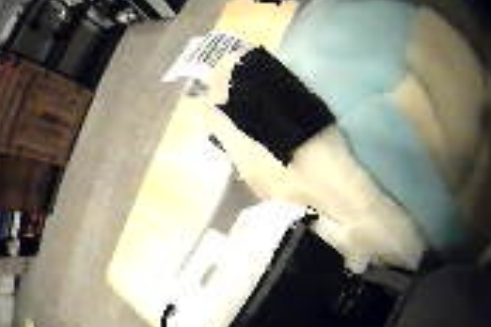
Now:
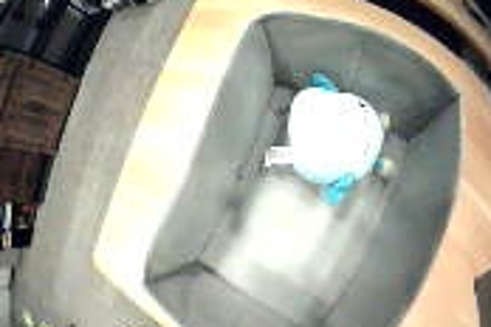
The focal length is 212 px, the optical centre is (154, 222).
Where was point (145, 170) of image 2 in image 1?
[163, 190]
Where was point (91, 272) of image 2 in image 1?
[98, 284]
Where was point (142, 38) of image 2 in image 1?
[156, 54]
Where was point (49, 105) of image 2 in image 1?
[62, 117]
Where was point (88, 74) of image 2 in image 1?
[102, 88]
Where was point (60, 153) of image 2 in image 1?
[71, 165]
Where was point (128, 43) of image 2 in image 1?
[142, 59]
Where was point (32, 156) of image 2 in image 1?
[43, 166]
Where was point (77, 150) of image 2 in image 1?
[89, 163]
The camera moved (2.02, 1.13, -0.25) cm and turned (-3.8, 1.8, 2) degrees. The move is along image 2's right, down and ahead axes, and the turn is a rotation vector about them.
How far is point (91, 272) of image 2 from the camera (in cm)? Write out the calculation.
Same point in image 1: (98, 284)
Lens distortion: small
With the camera's turn undone = (98, 284) rotated by (3.8, -1.8, -2) degrees = (94, 271)
Shift in x = 94 - 91 = 3 px, too small to triangulate
Depth by eye: about 172.5 cm
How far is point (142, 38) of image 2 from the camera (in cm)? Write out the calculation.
Same point in image 1: (156, 54)
Lens distortion: too large to triangulate
Depth by eye: about 136.7 cm
